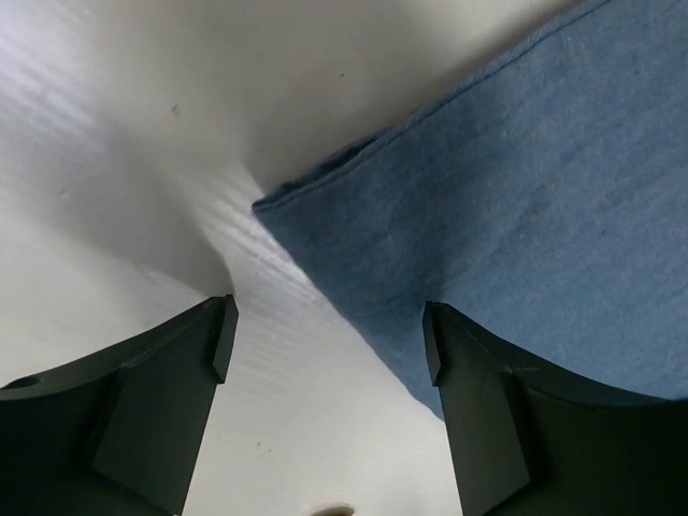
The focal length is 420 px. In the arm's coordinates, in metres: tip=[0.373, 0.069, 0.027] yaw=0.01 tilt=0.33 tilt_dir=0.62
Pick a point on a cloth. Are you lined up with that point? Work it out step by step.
Cloth: at (524, 203)
Going straight down, the gripper lands at: (320, 290)
Offset right in the image ~ 0.072 m
Offset up in the image ~ 0.029 m
Image right, in the arm's axes = (cos(yaw), sin(yaw)) = (cos(0.01), sin(0.01)) = (1.000, 0.010)
Image up, in the arm's axes = (-sin(yaw), cos(yaw)) = (-0.010, 1.000)
Move = offset right * image right + offset up * image up = 0.072 * (1.000, 0.010) + 0.029 * (-0.010, 1.000) = (0.072, 0.030) m
New position = tip + move = (0.373, 0.069) + (0.072, 0.030) = (0.445, 0.099) m
Length of the move = sqrt(0.072**2 + 0.030**2) = 0.078 m
Lined up (within 0.02 m)? 0.078 >= 0.02, so no
